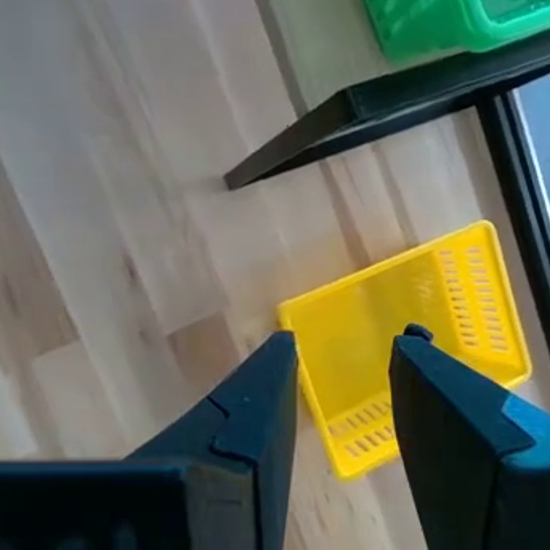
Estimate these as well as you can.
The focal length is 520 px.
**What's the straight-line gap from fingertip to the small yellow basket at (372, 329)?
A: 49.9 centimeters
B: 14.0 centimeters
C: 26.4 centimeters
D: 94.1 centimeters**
C

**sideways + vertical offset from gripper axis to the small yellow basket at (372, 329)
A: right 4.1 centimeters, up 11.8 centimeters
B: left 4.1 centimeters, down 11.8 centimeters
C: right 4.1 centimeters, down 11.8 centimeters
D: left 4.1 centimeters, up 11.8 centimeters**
C

